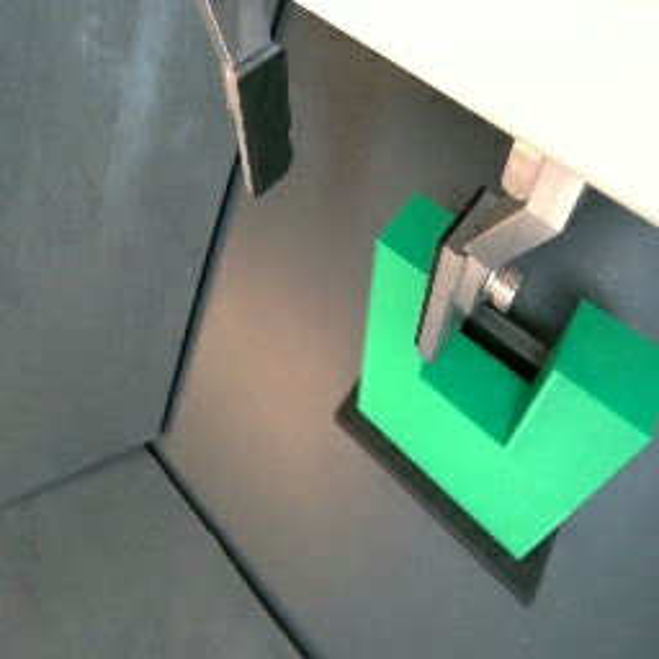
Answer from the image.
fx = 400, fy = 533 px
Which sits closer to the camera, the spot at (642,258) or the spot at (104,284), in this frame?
the spot at (642,258)
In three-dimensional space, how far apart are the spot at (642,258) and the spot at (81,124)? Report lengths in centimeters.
33.8 cm
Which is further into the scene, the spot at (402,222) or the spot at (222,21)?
the spot at (402,222)
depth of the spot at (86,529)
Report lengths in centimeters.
33.9 cm
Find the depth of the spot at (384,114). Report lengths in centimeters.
24.7 cm
